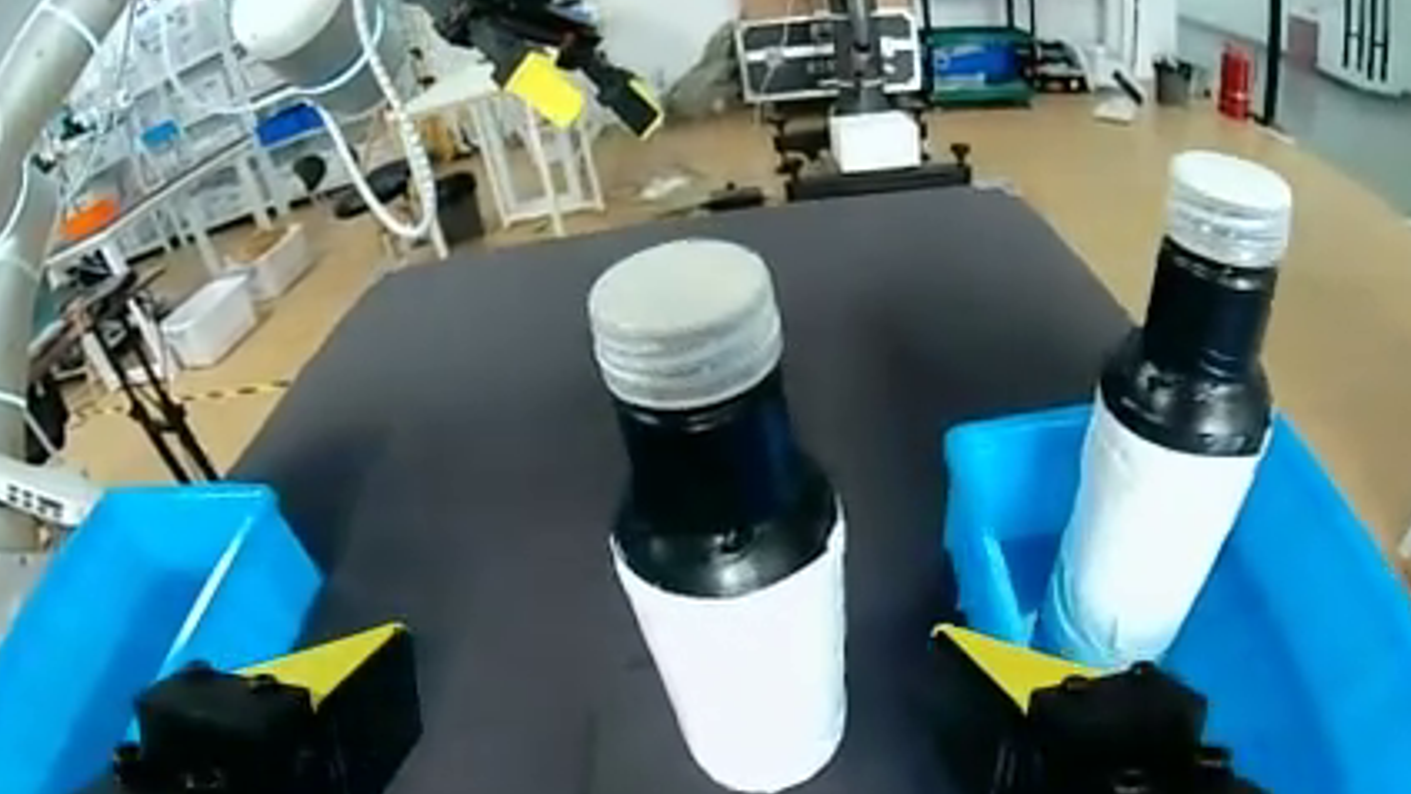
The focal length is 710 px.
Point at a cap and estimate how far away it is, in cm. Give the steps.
Position in the image: (685, 315)
Edges: (596, 342), (776, 306)
Span in the image = sqrt((776 - 596)^2 + (342 - 306)^2) = 184 px
Real span ≈ 3.7 cm
Distance from the camera = focal length * real span / span in the image = 710 * 3.7 / 184 = 14.3 cm
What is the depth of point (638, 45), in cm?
385.4
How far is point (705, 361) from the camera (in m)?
0.140
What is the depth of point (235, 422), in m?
2.025
